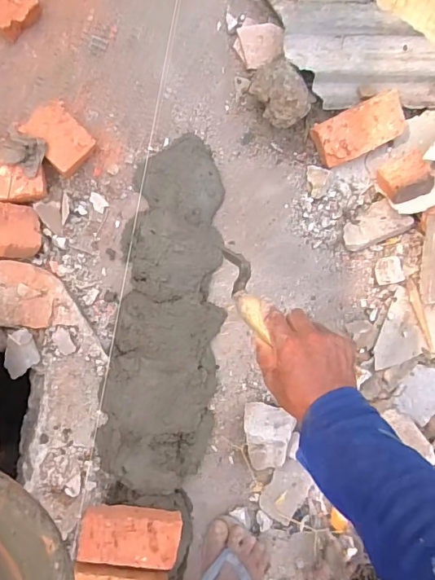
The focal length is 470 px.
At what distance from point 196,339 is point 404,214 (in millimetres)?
462

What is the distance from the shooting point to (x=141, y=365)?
80.1 cm

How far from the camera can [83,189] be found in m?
0.842

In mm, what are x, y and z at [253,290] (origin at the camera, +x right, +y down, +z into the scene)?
(70, 1, 896)

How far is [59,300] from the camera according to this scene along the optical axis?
2.565ft

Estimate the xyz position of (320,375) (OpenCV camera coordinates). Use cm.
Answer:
(10.3, 8.6, 46.3)

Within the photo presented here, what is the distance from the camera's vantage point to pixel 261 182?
90.1 cm

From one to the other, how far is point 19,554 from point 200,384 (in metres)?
0.408

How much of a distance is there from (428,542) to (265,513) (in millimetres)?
575

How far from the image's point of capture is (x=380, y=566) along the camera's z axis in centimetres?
37.6

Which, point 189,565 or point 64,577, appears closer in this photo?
point 64,577

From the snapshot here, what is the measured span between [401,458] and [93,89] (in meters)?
0.785

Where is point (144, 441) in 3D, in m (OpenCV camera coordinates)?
(-0.125, 0.261, 0.798)

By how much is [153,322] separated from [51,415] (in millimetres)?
238

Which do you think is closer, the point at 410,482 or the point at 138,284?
the point at 410,482

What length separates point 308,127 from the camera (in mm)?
914

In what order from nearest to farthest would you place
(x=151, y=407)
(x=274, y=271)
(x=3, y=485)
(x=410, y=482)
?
(x=410, y=482) → (x=3, y=485) → (x=151, y=407) → (x=274, y=271)

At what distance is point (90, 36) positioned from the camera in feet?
2.812

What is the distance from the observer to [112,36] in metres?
0.861

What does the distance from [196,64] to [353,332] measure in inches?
23.33

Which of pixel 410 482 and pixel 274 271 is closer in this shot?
pixel 410 482

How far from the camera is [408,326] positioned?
0.918m

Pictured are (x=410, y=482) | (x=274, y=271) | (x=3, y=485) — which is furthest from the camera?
(x=274, y=271)
